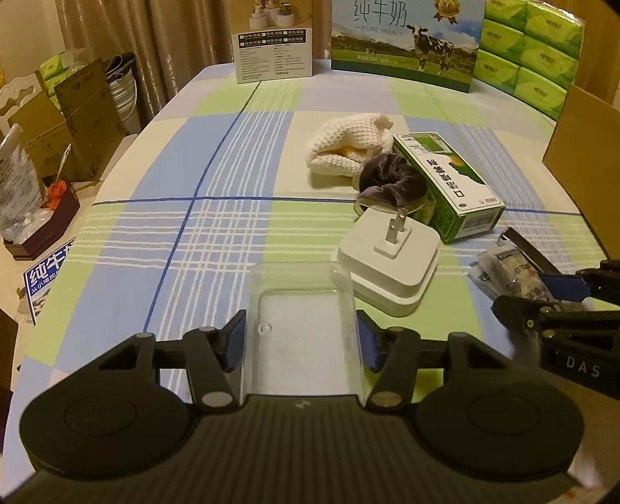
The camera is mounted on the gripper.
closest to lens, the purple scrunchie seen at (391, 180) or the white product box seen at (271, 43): purple scrunchie
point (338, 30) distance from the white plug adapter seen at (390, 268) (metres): 0.46
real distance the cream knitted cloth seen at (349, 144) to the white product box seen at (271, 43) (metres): 0.30
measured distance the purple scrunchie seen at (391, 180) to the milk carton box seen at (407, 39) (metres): 0.38
